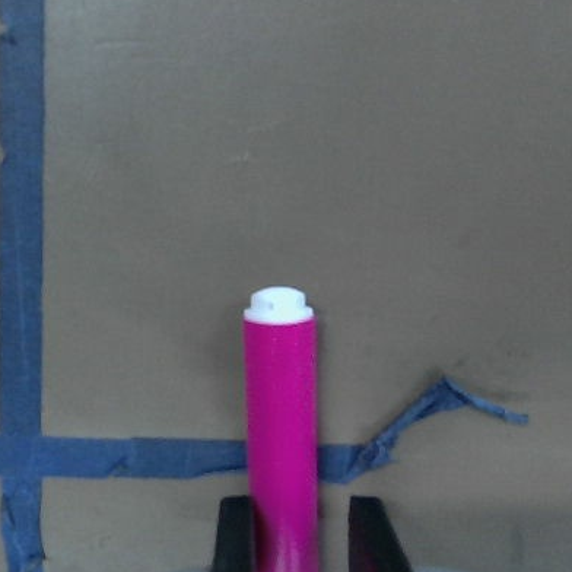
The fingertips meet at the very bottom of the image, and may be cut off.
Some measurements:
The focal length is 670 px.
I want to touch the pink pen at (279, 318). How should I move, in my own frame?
0.6 centimetres to the left, 5.5 centimetres up and 0.9 centimetres back
